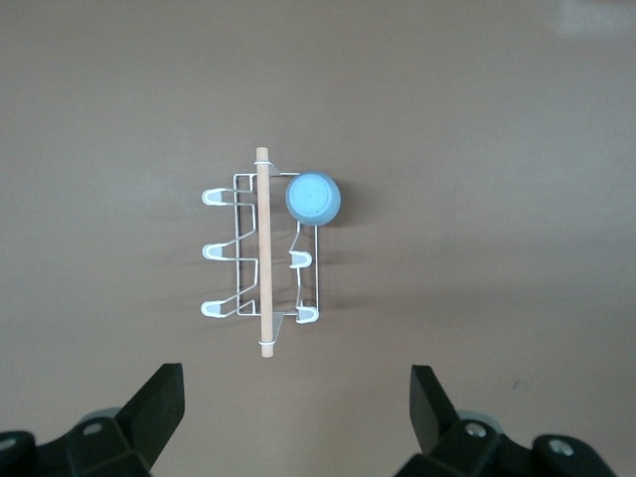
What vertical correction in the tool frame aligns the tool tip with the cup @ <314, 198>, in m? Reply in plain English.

For the arm to point straight at the cup @ <314, 198>, its up/down shift in the gripper's own frame is 0.09 metres up.

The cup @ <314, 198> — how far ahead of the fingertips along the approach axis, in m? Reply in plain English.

The axial distance from the jaws to the cup @ <314, 198> is 0.31 metres.

